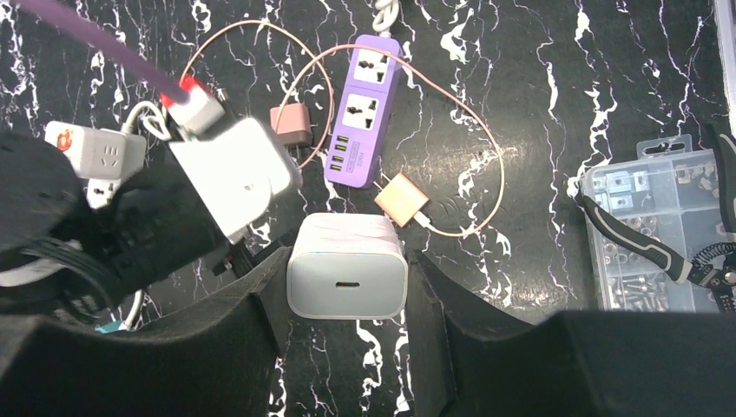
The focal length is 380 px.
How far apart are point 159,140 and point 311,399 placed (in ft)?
1.253

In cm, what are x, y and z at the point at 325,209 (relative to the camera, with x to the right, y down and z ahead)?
(-5.1, -0.3, 44.1)

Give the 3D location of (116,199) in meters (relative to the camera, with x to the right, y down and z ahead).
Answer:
(-0.150, -0.008, 0.221)

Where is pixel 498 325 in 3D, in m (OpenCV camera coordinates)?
(0.025, 0.022, 0.073)

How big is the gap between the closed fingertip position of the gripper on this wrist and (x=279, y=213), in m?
0.321

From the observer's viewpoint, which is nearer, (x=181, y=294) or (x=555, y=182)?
(x=555, y=182)

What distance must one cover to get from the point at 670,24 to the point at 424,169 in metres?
0.270

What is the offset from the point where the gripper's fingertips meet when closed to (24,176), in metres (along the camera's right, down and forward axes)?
(-0.131, -0.032, 0.001)

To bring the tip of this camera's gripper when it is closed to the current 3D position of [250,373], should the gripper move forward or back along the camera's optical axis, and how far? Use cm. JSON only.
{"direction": "back", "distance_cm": 6.0}

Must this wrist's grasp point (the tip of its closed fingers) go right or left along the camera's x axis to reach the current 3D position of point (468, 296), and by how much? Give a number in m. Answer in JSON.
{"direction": "right", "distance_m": 0.033}

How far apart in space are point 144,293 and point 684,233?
1.995 ft

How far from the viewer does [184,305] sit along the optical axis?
48.7 cm

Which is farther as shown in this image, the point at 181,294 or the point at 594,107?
the point at 181,294

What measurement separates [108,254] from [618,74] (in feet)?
1.485

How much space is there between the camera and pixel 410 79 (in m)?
0.415

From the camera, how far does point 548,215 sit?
0.386 m

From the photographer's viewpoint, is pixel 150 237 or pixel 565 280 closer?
pixel 150 237

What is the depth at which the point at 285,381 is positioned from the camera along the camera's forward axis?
45.8 cm

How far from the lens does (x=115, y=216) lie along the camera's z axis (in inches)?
8.45

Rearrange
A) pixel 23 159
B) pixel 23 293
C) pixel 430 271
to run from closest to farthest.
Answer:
pixel 430 271
pixel 23 159
pixel 23 293

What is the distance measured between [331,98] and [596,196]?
0.959 feet

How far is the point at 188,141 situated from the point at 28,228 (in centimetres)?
7.3

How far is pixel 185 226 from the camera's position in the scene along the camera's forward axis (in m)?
0.232

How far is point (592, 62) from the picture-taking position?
0.374 m

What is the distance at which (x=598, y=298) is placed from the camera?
372mm

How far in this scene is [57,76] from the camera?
0.526m

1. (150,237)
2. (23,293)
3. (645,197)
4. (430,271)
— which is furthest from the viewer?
(645,197)
